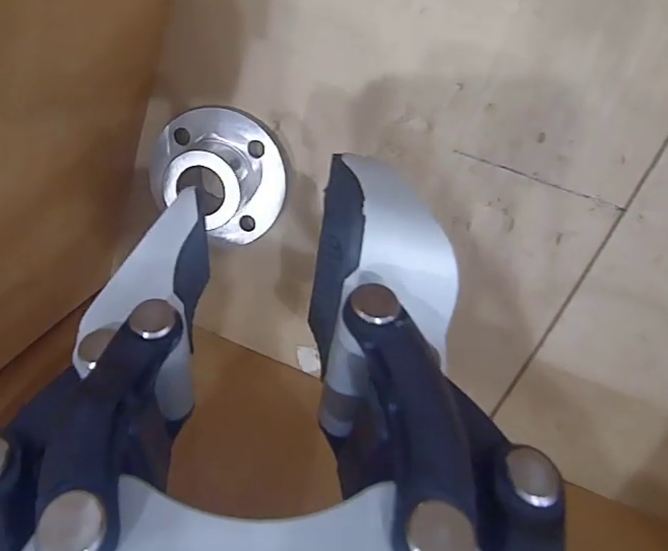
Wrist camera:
Which of the spot at pixel [229, 312] and the box floor seen at [497, 16] is at the front, depth-wise?
a: the spot at pixel [229, 312]
b: the box floor seen at [497, 16]
=> b
What's nearer the camera in this picture, the spot at pixel [340, 371] or the round metal flange seen at [234, 161]?
a: the spot at pixel [340, 371]
b: the round metal flange seen at [234, 161]
=> a
Could you work out the distance between the box floor seen at [497, 16] and the spot at pixel [46, 109]?
a: 7.8 cm
b: 14.4 cm
=> b
Ranking the spot at pixel [46, 109] and the spot at pixel [250, 405] by distance from the camera, which comes out farther?
a: the spot at pixel [250, 405]
b: the spot at pixel [46, 109]
=> a
I want to know how far the round metal flange seen at [234, 161] is from the spot at pixel [291, 146].
a: 1.3 cm
b: 2.4 cm
=> b
closer one? the spot at pixel [530, 522] / the spot at pixel [491, 188]
a: the spot at pixel [491, 188]
b: the spot at pixel [530, 522]
=> b
Find the distance between the spot at pixel [291, 146] and the camera.
a: 78.4 cm
b: 48.2 cm
c: 18.2 cm
d: 29.6 cm
=> c
What's the spatial distance between the spot at pixel [530, 522] and the spot at pixel [229, 312]?
a: 66.3 cm
b: 16.1 cm
c: 41.3 cm
d: 25.8 cm
=> b
